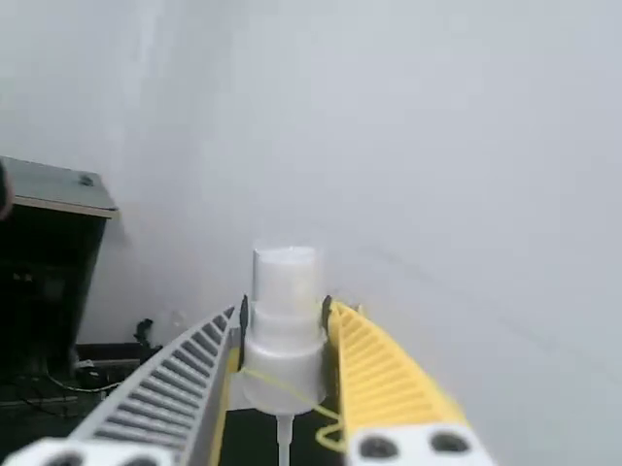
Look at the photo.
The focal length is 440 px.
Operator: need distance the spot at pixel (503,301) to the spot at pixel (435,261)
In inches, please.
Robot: ~3.7 inches
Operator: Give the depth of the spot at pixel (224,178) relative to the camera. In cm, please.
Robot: It's about 91.7 centimeters away.
